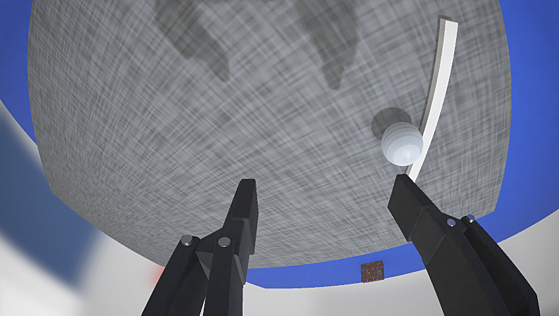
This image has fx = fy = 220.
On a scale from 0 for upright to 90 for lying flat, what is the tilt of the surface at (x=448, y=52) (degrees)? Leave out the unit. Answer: 90
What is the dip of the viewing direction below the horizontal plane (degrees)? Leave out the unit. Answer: 44
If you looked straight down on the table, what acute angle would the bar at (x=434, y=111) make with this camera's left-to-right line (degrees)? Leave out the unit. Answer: 80
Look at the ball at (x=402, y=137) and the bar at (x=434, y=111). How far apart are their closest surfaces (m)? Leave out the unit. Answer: 0.009
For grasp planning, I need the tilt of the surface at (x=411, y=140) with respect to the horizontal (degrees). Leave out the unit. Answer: 50
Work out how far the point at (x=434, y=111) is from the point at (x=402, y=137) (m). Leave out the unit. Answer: 0.048
